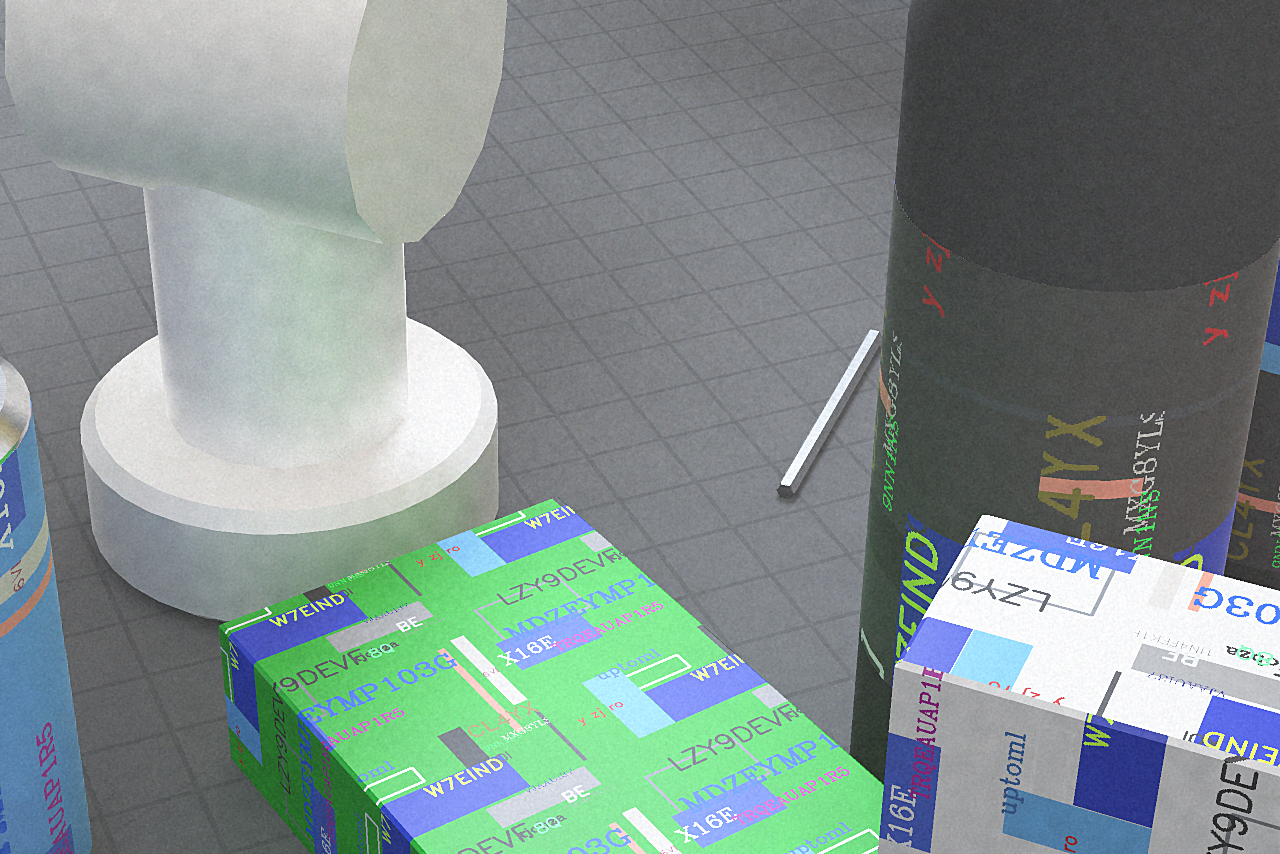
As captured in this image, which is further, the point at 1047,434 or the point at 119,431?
the point at 119,431

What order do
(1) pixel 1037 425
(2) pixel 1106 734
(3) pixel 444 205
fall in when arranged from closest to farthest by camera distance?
(2) pixel 1106 734
(1) pixel 1037 425
(3) pixel 444 205

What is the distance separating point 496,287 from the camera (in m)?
0.764

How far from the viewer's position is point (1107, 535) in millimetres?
504

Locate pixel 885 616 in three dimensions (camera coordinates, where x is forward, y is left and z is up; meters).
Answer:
(0.543, -0.052, -0.040)

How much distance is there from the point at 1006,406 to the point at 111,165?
222mm

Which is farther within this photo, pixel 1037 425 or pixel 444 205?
pixel 444 205

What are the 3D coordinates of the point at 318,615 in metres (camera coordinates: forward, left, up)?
(0.567, 0.071, -0.042)

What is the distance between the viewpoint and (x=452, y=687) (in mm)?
547

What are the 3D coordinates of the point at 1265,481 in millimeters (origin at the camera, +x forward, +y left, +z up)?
(604, -147, -13)

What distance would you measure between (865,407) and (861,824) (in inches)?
8.57

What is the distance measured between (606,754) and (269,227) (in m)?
0.148

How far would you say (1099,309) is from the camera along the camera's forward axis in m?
0.475

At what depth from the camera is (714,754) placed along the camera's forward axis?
1.740ft

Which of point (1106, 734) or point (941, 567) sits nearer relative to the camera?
point (1106, 734)

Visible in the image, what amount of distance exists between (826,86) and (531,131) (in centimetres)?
10.6

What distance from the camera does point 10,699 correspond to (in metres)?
0.503

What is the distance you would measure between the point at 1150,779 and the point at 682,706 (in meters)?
0.216

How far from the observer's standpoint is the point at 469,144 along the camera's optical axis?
60.8 cm

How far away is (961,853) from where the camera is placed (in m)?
0.356

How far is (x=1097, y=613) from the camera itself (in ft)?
1.157

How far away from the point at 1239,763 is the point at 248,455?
34.2cm

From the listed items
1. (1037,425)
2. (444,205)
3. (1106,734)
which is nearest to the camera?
(1106,734)
